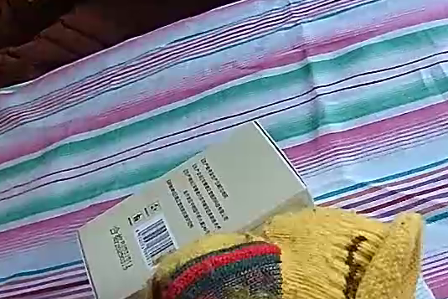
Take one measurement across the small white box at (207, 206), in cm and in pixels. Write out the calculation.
Real size ≈ 9.5 cm
Edges: (90, 280), (285, 158)
Apparent size = √((285 − 90)² + (280 − 158)²) = 230 px
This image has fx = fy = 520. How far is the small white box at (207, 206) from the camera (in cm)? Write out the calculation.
Distance from the camera = focal length × real size ÷ apparent size = 520 × 9.5 ÷ 230 = 21.5 cm
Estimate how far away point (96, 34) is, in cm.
49.6
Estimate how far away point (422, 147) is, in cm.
25.7
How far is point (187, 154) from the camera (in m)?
0.307
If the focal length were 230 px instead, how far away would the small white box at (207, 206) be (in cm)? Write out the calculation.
Distance from the camera = focal length × real size ÷ apparent size = 230 × 9.5 ÷ 230 = 9.5 cm
